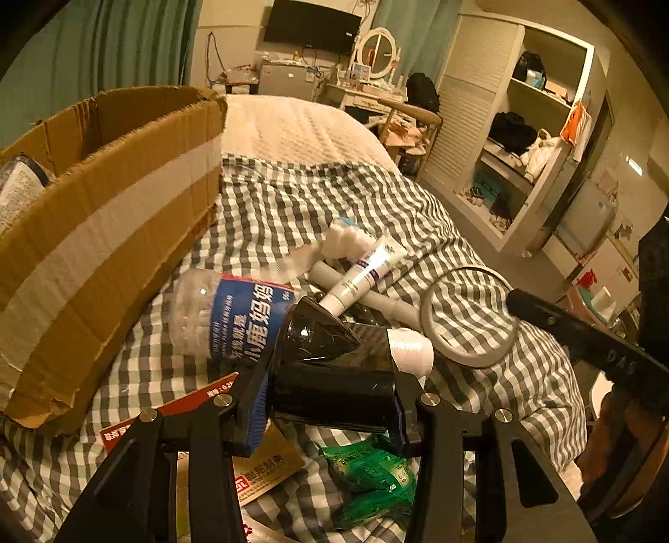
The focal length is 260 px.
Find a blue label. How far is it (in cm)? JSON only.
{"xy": [249, 310], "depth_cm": 15.0}
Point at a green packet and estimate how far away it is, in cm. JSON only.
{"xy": [381, 479], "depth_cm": 11.8}
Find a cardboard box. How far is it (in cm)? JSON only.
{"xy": [133, 157], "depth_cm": 10.0}
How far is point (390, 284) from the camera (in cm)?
26.2
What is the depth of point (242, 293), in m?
0.154
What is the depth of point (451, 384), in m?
0.183
